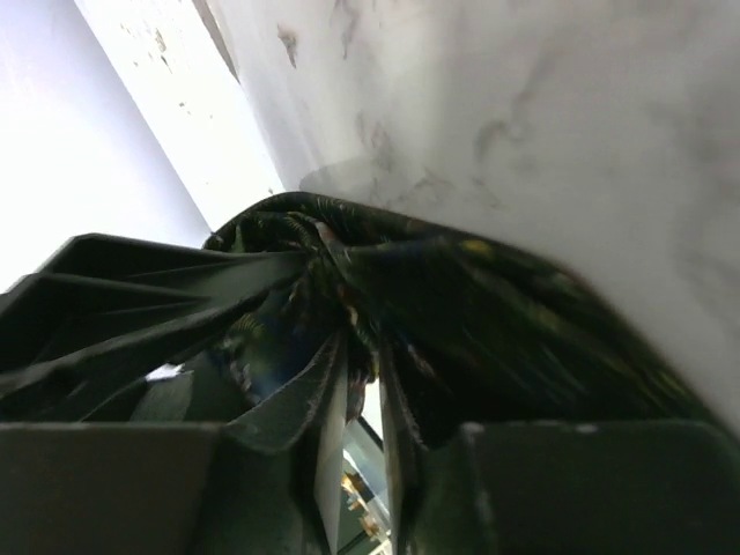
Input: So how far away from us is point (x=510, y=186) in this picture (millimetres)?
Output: The depth is 64 millimetres.
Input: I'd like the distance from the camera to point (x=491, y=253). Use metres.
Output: Close to 0.07 metres.
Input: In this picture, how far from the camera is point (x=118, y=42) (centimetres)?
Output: It's about 39 centimetres away.
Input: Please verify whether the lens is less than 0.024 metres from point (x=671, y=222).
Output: no
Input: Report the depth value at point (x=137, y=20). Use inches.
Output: Somewhere near 10 inches.
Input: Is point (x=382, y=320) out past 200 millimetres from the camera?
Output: no
